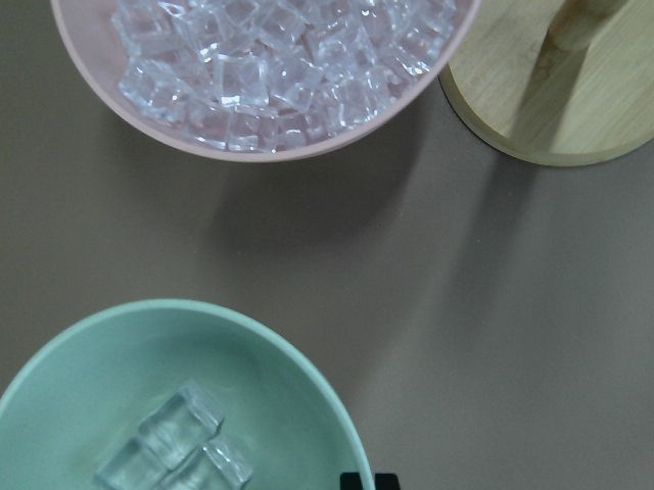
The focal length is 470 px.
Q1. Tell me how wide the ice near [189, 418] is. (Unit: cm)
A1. Somewhere near 2.1 centimeters.

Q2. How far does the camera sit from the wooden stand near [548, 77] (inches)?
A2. Approximately 10.6 inches.

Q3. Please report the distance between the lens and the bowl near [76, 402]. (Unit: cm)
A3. It's 17.8 centimeters away.

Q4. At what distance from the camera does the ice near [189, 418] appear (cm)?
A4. Close to 19.3 centimeters.

